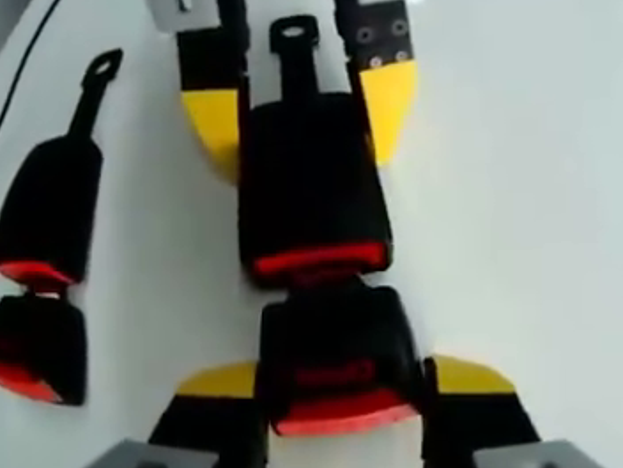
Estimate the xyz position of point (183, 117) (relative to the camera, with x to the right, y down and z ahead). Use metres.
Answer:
(-0.067, -0.059, 0.179)

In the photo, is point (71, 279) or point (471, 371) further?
point (71, 279)

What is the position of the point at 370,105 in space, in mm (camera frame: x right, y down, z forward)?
(21, -46, 128)

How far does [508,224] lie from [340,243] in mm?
78

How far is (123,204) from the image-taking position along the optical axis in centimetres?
16.6

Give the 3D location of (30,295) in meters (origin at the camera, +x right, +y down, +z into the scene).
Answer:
(-0.128, 0.032, 0.134)

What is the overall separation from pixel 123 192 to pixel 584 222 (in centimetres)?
22.0

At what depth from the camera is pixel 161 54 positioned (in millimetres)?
201

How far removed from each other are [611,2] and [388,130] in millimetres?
265

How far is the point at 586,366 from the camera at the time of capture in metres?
0.117

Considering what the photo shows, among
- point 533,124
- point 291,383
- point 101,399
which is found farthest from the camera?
point 533,124

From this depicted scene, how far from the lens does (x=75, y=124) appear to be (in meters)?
0.177

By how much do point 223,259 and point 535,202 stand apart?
0.137 metres

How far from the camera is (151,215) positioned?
16.2 centimetres

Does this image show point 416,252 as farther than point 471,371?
Yes

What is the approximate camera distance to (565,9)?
0.184 meters

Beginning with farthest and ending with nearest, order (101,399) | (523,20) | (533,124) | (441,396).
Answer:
1. (523,20)
2. (533,124)
3. (101,399)
4. (441,396)

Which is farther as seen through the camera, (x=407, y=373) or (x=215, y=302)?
(x=215, y=302)

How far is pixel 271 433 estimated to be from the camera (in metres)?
0.126

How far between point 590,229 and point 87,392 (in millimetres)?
239

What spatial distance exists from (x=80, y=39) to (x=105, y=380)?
0.814 ft

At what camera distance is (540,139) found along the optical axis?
15.3 centimetres

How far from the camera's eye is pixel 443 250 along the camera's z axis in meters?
0.142
